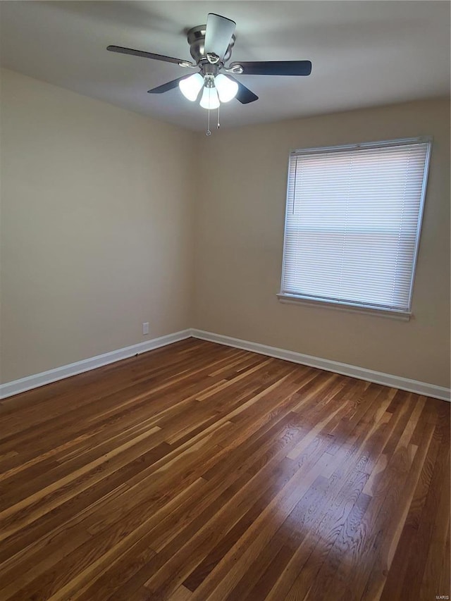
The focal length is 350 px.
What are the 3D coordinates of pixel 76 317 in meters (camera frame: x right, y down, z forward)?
(-1.44, 0.16, 3.42)

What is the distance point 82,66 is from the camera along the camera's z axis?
2.54m

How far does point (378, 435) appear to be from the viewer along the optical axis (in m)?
2.61

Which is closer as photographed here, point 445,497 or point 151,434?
point 445,497

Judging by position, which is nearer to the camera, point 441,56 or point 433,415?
point 441,56

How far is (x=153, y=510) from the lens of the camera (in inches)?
72.2

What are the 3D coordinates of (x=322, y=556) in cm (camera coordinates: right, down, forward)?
(44, 117, 162)

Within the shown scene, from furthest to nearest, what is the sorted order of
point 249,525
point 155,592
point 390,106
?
point 390,106 → point 249,525 → point 155,592

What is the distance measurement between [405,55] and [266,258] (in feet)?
7.36

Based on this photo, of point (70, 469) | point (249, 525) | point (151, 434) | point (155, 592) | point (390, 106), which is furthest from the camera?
point (390, 106)

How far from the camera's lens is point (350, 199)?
3.45 metres

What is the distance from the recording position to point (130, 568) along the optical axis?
1516mm

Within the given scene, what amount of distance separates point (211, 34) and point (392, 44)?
1.13 metres

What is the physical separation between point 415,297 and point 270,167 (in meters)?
2.01

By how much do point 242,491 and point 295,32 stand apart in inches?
103

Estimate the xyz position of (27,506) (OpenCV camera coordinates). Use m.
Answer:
(-1.01, 1.06, 1.82)

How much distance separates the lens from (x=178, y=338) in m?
4.65

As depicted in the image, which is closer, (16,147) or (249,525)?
(249,525)

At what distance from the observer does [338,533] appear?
174 cm

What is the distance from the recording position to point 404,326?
131 inches

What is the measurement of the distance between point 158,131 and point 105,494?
354cm

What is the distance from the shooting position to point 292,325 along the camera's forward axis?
3998 mm

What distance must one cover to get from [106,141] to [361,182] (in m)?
2.49
